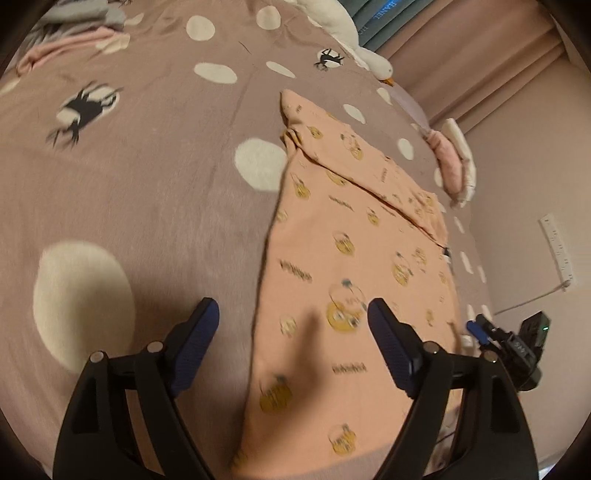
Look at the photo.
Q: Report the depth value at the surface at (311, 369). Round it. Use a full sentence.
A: Along the camera's viewing axis, the surface at (311, 369) is 5 inches out.
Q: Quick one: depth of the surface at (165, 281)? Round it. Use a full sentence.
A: The surface at (165, 281) has a depth from the camera of 4 inches.
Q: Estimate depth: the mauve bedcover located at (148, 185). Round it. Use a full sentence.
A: The mauve bedcover located at (148, 185) has a depth from the camera of 5 inches.
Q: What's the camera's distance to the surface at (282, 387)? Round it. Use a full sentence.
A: From the viewpoint of this photo, the surface at (282, 387) is 4 inches away.
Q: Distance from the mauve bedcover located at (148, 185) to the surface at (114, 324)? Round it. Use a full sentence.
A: As the crow flies, the surface at (114, 324) to the mauve bedcover located at (148, 185) is 4 inches.
